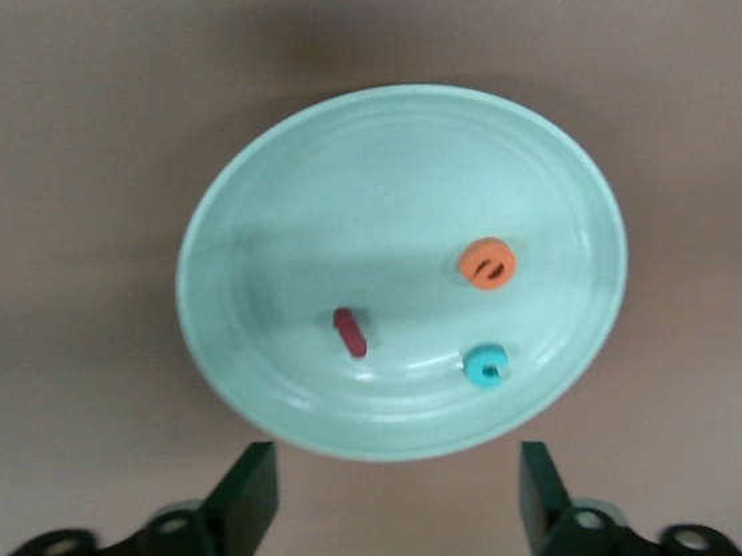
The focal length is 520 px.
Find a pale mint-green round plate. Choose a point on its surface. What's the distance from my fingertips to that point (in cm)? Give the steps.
Where the fingertips would meet: at (398, 461), depth ≈ 16.4 cm
Pale mint-green round plate: at (351, 207), depth ≈ 22.3 cm
Ahead = object depth - fingertip depth = 22.3 - 16.4 = 5.9 cm
Right of the fingertips ≈ -2.4 cm
Down from the fingertips ≈ -8.7 cm
Distance = √(ahead² + right² + down²) = √(5.9² + (-2.4)² + (-8.7)²) = 10.8 cm
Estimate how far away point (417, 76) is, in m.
0.205
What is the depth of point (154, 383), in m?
0.261
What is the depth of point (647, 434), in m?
0.348
